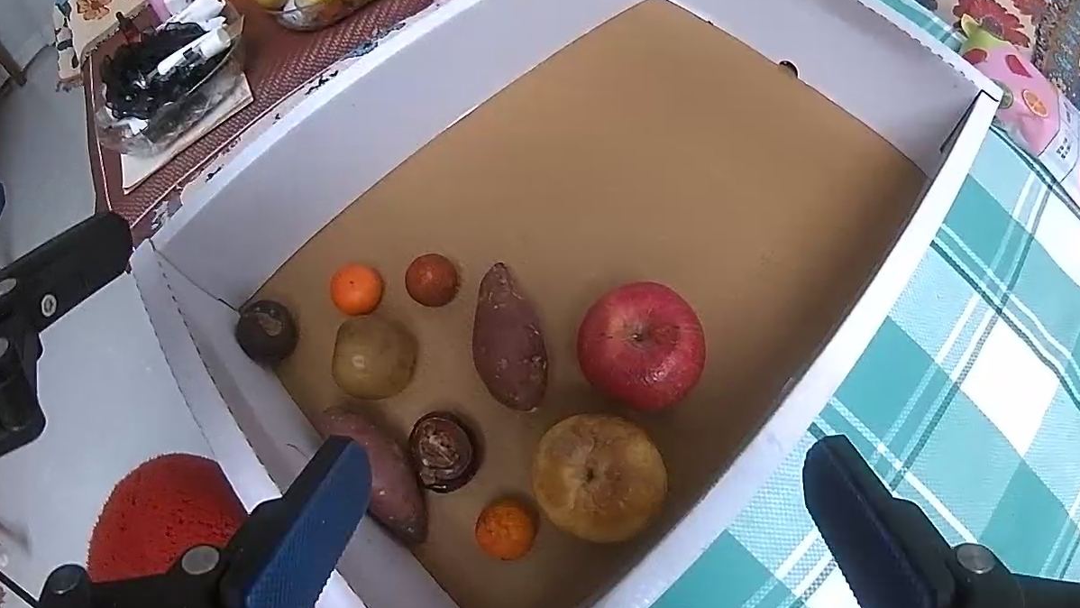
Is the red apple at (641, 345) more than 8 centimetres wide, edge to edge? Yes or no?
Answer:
no
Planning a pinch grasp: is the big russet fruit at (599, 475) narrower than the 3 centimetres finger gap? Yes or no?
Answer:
no
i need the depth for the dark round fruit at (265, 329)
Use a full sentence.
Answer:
The dark round fruit at (265, 329) lies at roughly 29.4 centimetres from the camera.
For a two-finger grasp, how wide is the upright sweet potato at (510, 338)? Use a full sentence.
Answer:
To grasp the upright sweet potato at (510, 338), the gripper must open about 3.8 centimetres.
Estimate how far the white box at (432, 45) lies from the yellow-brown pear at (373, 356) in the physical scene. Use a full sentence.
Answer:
The real-world distance between the yellow-brown pear at (373, 356) and the white box at (432, 45) is approximately 19.1 centimetres.
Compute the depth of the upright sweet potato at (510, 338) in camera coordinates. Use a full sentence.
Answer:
The camera is separated from the upright sweet potato at (510, 338) by 27.9 centimetres.
